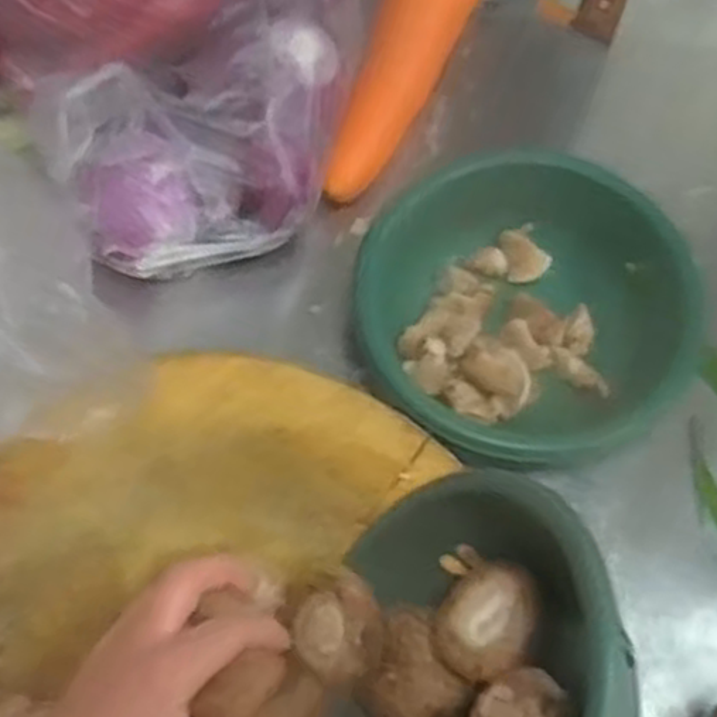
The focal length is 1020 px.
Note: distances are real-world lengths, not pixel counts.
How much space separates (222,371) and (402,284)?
140 millimetres

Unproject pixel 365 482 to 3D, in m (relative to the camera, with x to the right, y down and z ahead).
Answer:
(0.004, 0.069, 0.557)

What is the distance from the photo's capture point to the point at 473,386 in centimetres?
63.6

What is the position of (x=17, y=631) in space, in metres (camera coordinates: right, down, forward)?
(-0.177, 0.142, 0.511)

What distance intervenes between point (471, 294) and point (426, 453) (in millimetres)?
139

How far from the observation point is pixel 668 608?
618 mm

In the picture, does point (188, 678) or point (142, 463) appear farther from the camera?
point (142, 463)

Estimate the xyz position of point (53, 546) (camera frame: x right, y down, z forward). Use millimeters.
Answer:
(-160, 98, 519)

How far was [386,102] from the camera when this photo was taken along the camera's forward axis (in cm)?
69.7

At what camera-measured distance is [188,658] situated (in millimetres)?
420

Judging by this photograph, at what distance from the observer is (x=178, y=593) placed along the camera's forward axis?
17.58 inches

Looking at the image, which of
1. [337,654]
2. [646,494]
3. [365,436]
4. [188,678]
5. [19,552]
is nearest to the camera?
[188,678]

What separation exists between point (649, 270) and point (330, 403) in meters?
0.231

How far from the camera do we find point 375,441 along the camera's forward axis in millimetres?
569

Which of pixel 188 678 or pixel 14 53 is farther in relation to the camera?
pixel 14 53

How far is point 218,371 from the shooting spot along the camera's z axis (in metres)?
0.577

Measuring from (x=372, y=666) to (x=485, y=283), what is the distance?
0.295 metres

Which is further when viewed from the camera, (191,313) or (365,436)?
(191,313)

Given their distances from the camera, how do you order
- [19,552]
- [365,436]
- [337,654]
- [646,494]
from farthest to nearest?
[646,494]
[365,436]
[19,552]
[337,654]

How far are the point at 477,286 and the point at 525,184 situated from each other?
0.233ft

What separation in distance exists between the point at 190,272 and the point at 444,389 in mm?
189

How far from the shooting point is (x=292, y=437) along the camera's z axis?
56.3 cm

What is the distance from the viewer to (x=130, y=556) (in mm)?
521
